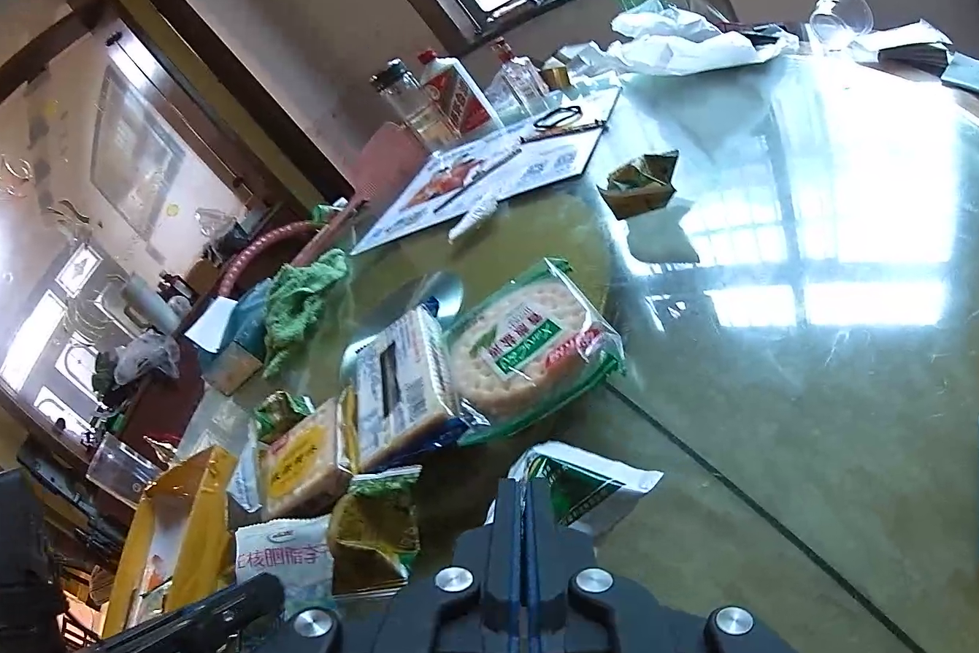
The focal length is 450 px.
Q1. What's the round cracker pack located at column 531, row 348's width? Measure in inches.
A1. About 2.9 inches.

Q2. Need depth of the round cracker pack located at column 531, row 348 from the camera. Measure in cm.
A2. About 20.2 centimetres.

